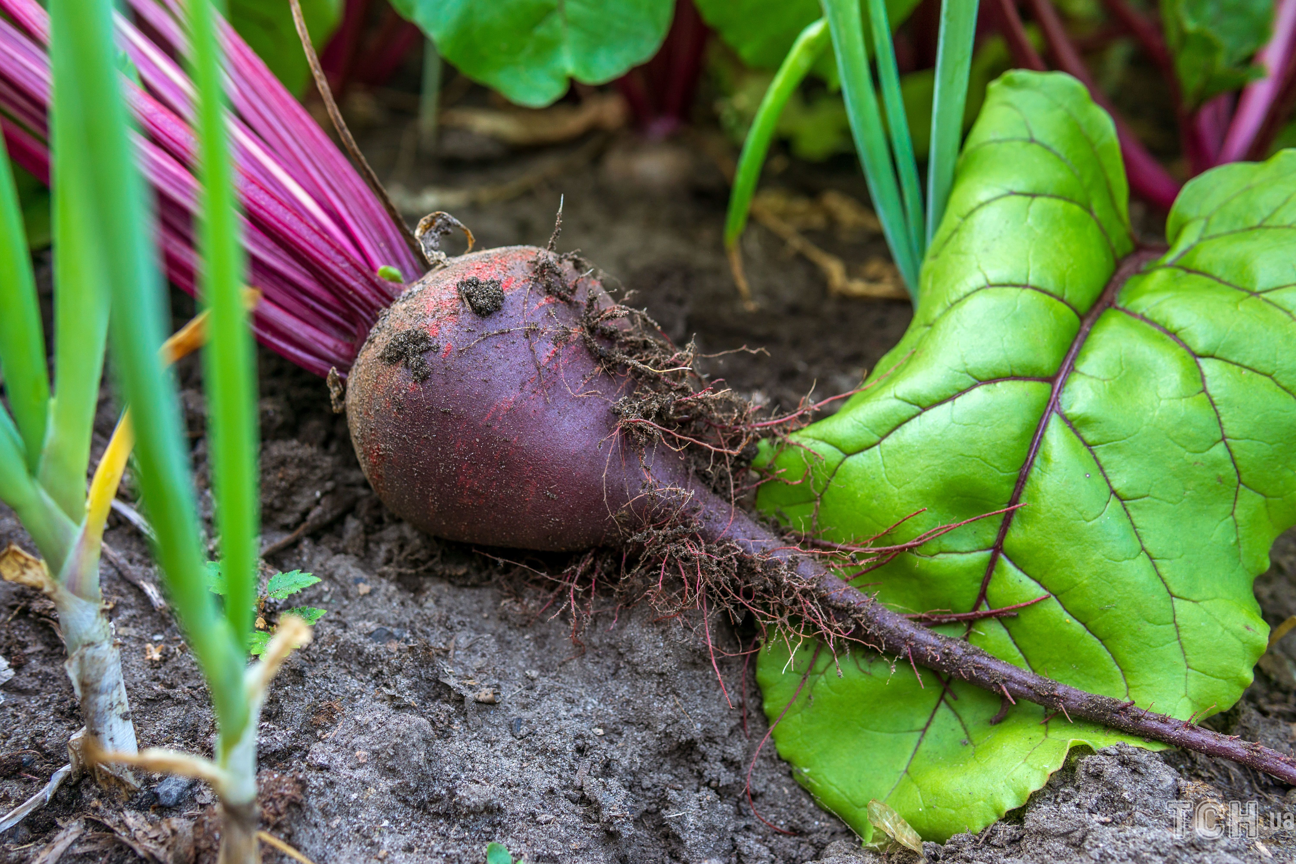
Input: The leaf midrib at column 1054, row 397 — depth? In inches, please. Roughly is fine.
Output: Roughly 9 inches.
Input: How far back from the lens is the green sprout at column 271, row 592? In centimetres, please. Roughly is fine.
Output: I'd estimate 21 centimetres.
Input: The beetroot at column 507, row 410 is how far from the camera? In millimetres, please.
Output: About 222 millimetres from the camera.
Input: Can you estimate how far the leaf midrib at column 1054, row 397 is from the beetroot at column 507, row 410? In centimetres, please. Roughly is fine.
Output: About 12 centimetres, straight-line.
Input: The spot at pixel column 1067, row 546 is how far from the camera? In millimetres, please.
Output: It's roughly 213 millimetres from the lens.
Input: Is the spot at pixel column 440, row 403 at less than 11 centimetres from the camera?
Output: No
